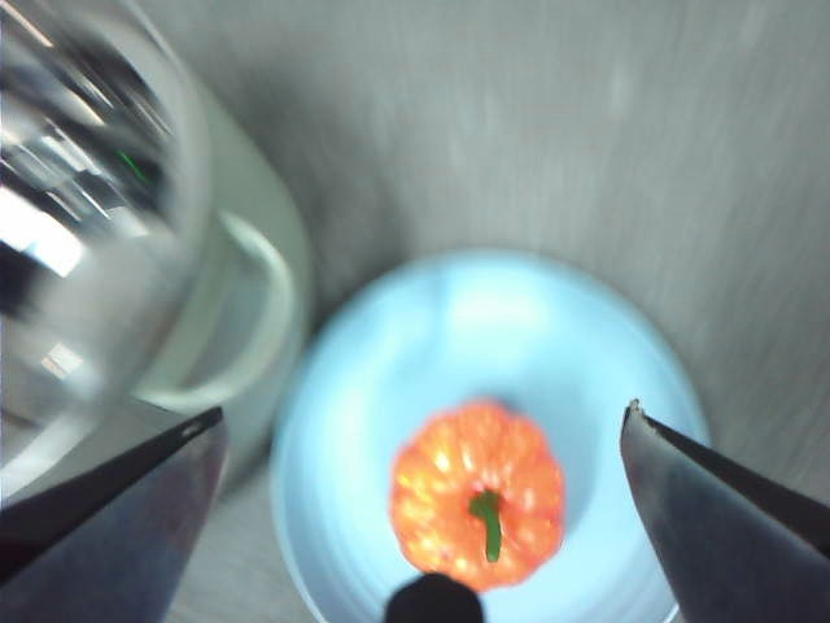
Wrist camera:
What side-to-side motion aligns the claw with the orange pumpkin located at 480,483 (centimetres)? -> right 2.2cm
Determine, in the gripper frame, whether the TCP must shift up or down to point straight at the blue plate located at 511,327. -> down
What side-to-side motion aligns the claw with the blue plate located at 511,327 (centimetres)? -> right 4.6cm
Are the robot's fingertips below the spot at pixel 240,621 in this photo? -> no
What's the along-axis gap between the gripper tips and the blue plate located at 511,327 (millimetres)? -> 169mm
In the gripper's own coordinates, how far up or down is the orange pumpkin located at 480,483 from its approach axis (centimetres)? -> down 7.8cm
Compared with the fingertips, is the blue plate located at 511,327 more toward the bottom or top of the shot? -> top
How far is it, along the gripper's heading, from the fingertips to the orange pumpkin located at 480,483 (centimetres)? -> 7.8cm
